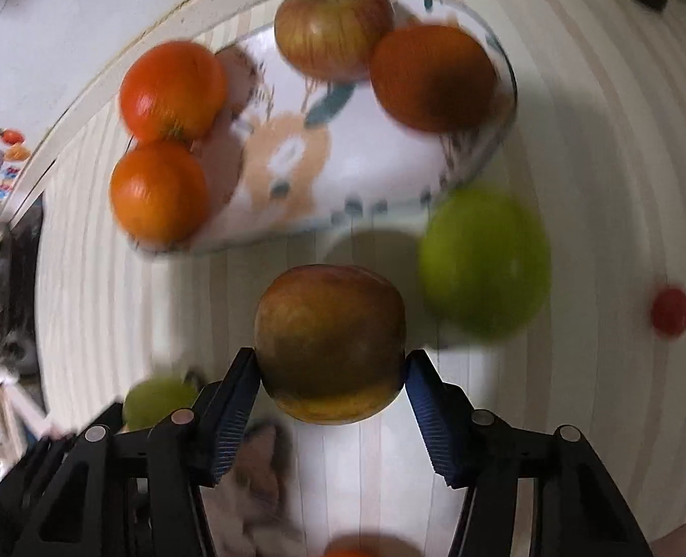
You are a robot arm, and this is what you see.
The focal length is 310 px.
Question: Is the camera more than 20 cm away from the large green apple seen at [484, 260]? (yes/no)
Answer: No

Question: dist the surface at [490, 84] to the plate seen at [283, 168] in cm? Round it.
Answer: Around 12 cm

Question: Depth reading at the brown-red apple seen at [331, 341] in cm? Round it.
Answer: Around 9 cm

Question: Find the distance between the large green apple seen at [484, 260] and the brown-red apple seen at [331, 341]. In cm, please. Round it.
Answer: Around 5 cm

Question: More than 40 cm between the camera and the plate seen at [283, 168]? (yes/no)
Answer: No

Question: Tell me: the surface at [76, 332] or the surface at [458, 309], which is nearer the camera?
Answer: The surface at [458, 309]

